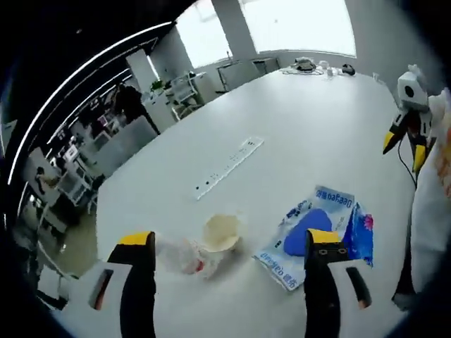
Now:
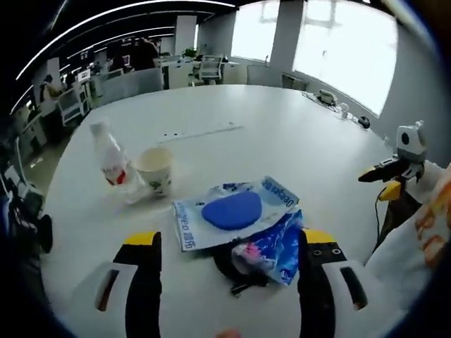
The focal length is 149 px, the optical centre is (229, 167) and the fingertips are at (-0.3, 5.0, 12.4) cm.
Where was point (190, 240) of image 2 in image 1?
[290, 280]
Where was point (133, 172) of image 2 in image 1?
[206, 254]
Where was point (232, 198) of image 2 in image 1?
[302, 224]
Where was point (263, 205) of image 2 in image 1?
[329, 216]
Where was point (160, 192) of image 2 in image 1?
[233, 252]
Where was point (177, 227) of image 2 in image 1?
[275, 276]
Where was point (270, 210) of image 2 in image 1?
[337, 218]
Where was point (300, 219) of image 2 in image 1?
[360, 211]
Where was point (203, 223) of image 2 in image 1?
[291, 259]
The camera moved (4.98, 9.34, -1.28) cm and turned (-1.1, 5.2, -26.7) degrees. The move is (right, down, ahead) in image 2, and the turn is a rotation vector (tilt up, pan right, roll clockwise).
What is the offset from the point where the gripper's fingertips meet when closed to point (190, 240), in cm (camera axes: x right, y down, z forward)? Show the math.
Match in image 1: (290, 280)
Lens distortion: too large to triangulate
Depth ≈ 19.4 cm
Right of the camera ≈ -5.8 cm
Down from the camera ≈ 10.7 cm
Offset = (right, down, depth) - fingertips = (-5.8, 10.7, 19.4) - (-0.3, 5.0, 12.4) = (-5.5, 5.7, 7.0) cm
Is that point where the fingertips would close? no
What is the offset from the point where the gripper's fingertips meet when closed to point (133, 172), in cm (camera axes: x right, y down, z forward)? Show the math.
Match in image 1: (206, 254)
Lens distortion: too large to triangulate
Depth ≈ 22.1 cm
Right of the camera ≈ -16.7 cm
Down from the camera ≈ 1.0 cm
Offset = (right, down, depth) - fingertips = (-16.7, 1.0, 22.1) - (-0.3, 5.0, 12.4) = (-16.4, -4.0, 9.7) cm
Is that point where the fingertips would close? no
